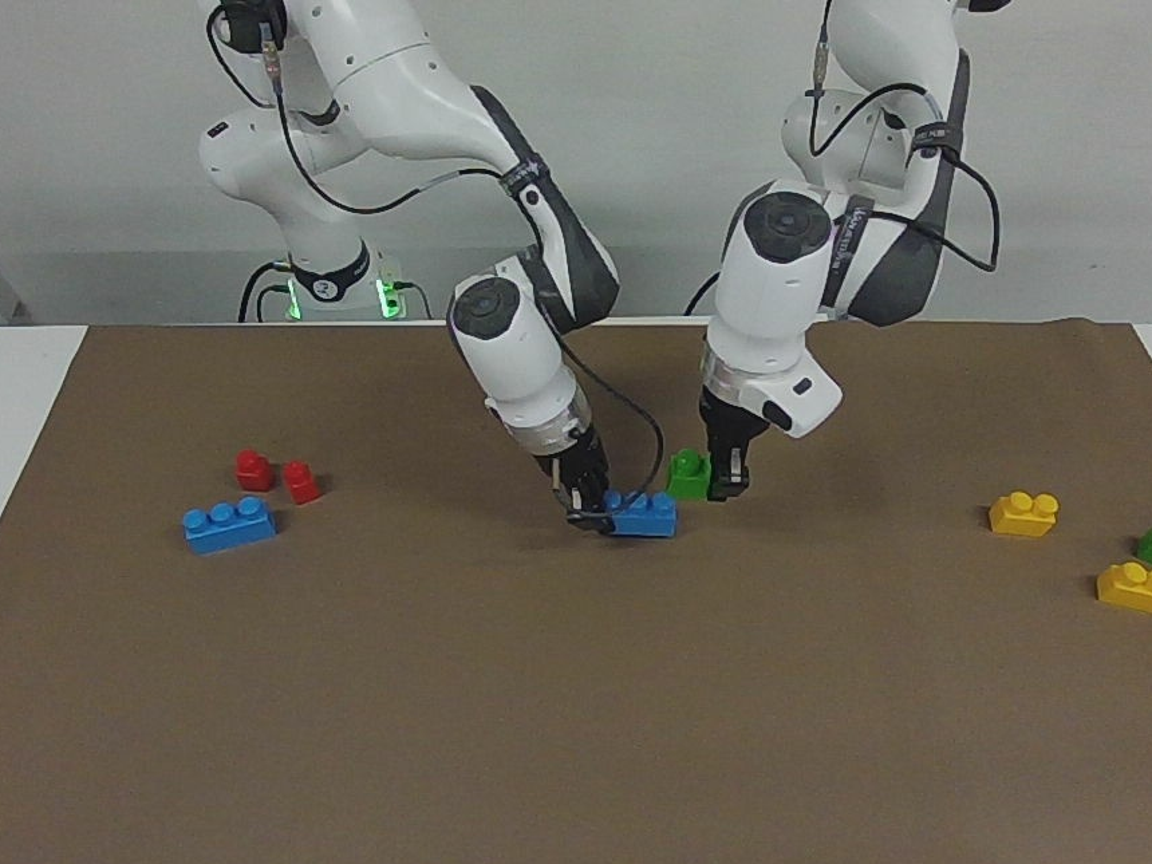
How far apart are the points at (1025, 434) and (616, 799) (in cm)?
74.9
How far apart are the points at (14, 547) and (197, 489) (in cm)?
21.4
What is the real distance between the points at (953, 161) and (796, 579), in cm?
49.0
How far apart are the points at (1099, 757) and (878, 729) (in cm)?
23.3
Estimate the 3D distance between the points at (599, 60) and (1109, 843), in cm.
146.3
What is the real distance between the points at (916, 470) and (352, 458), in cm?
74.6
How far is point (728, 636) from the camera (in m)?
0.952
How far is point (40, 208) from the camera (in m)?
1.753
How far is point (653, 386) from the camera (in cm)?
117.0
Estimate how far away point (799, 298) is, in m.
0.655
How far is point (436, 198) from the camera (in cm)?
177.9
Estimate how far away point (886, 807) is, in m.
0.842
